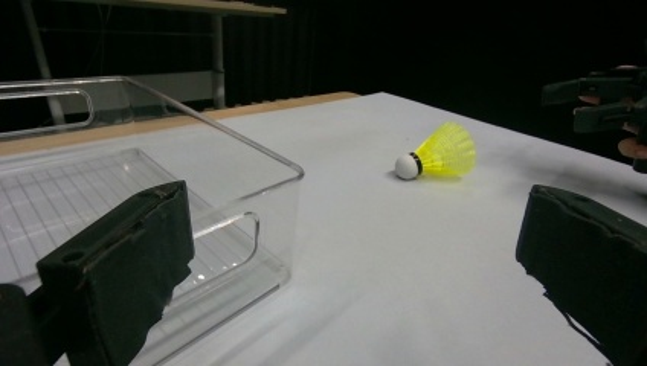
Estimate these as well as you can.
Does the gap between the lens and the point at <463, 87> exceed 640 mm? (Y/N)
Y
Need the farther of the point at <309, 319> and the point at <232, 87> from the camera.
the point at <232, 87>
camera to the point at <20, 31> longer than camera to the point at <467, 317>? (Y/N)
Y
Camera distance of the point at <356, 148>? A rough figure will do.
432 mm
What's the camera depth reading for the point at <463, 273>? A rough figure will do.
243 mm
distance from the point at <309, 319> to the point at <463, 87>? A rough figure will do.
1185 mm
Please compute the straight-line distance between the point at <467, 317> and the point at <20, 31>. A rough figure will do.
1858 mm
